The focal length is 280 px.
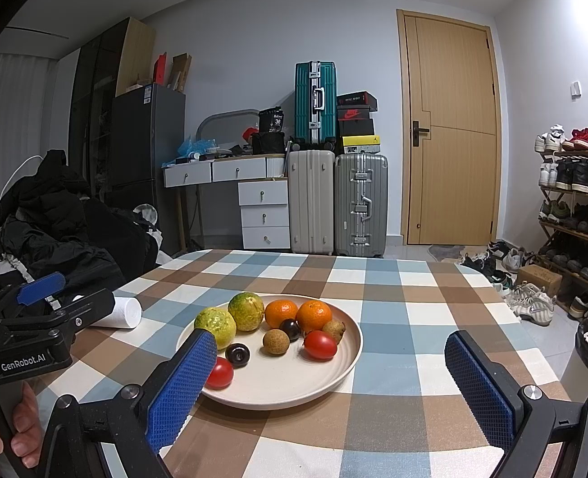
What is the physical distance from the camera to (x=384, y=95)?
2.12m

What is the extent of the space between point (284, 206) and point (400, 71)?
63.80 inches

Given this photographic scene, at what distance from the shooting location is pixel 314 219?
188.9cm

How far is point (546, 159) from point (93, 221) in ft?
7.91

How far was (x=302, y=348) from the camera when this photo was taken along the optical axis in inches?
11.96

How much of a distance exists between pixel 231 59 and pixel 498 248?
3083mm

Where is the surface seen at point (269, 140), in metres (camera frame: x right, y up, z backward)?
(-0.186, 0.696, -1.888)

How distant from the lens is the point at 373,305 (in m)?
0.40

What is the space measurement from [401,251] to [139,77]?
321.2 centimetres

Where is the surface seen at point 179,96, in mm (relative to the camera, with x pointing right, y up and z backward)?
(-1157, 1386, -2281)

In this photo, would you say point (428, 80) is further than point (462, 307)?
Yes

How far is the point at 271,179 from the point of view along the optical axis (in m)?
1.92

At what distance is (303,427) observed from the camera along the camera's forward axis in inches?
7.66

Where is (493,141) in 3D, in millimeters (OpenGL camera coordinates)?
(1904, 1008, -2072)

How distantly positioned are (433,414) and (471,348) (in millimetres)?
173

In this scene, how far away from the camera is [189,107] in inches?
95.30

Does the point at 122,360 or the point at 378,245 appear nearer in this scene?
the point at 122,360

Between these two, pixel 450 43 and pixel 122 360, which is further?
pixel 450 43

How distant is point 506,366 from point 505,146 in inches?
111.33

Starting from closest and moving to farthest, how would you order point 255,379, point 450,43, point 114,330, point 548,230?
point 255,379
point 114,330
point 548,230
point 450,43

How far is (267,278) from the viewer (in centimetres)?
53.2

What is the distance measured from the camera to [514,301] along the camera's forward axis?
41.80 inches

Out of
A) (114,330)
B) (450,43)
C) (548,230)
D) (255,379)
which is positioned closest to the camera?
(255,379)
